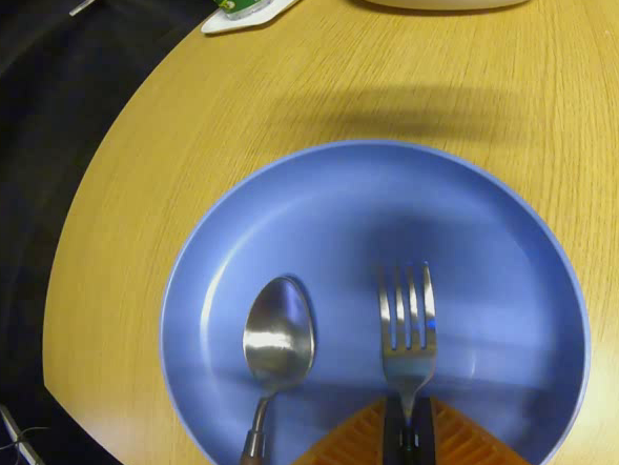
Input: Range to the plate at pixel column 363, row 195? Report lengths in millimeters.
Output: About 174 mm
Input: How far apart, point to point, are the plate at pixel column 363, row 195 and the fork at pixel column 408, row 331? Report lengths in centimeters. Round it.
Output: About 8 cm
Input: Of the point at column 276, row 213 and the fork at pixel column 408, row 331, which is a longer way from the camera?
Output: The point at column 276, row 213
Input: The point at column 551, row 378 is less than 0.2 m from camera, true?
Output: Yes
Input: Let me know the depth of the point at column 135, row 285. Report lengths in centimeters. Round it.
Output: About 24 cm
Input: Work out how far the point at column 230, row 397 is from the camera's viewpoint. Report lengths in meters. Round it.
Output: About 0.17 m
